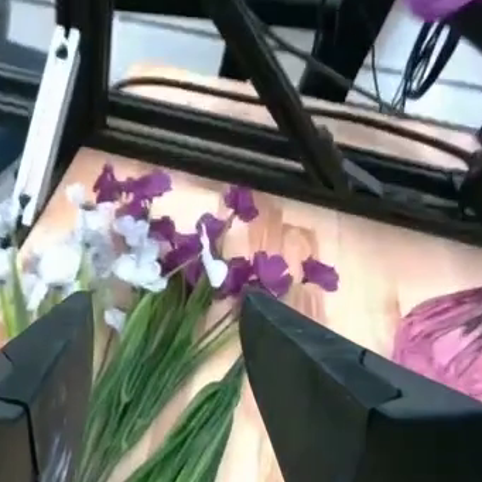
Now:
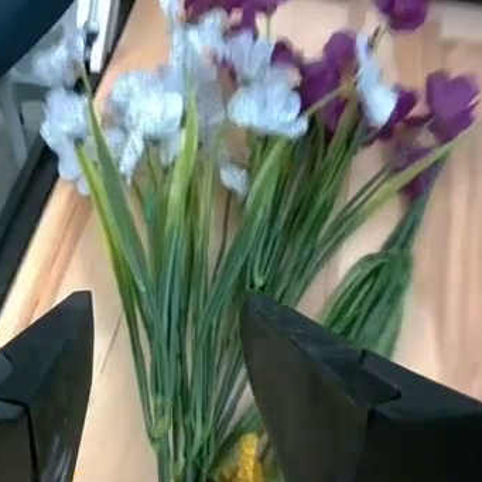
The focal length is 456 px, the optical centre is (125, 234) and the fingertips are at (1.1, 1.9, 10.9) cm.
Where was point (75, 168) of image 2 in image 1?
out of view
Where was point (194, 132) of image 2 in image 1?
[86, 282]
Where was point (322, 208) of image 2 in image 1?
[180, 344]
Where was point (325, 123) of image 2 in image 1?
[187, 280]
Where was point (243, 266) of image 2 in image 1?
[114, 386]
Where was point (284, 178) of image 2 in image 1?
[155, 319]
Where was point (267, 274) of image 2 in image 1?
[133, 394]
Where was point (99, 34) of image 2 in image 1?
[33, 196]
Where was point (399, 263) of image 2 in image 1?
[230, 389]
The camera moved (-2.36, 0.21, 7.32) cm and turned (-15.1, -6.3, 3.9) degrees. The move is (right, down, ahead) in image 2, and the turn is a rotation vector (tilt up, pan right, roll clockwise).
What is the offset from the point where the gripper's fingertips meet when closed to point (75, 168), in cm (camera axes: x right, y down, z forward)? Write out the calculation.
Match in image 1: out of view, so can't triangulate
Depth by eye ≈ 19.7 cm
Right of the camera = (x − centre x) × depth / focal length = (75 − 125) × 19.7 / 456 = -2.2 cm
Down from the camera = (y − centre y) × depth / focal length = (168 − 234) × 19.7 / 456 = -2.9 cm
Offset = (right, down, depth) − fingertips = (-2.2, -2.9, 19.7) − (1.1, 1.9, 10.9) = (-3.3, -4.8, 8.8) cm
Between the fingers? no
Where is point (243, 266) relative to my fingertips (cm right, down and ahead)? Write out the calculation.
Match in image 1: (114, 386)
Lens distortion: small
Corrected for the turn = (114, 386) rotated by (15.1, 6.3, -3.9) degrees = (170, 260)
Disparity in x = 170 − 243 = -73 px
Pixels from centre = 170 − 125 = 45 px
Depth = (focal length × move right − pixels from centre × move ahead) / disparity = (456 × (-2.36) − 45 × 7.32) / (-73) = (-1076.16 − 329.4) / (-73) = -1405.56 / (-73) = 19.3 cm
Right of the camera = (x − centre x) × depth / focal length = (243 − 125) × 19.3 / 456 = 5.0 cm
Down from the camera = (y − centre y) × depth / focal length = (266 − 234) × 19.3 / 456 = 1.4 cm
Offset = (right, down, depth) − fingertips = (5.0, 1.4, 19.3) − (1.1, 1.9, 10.9) = (3.9, -0.5, 8.4) cm
Between the fingers? no
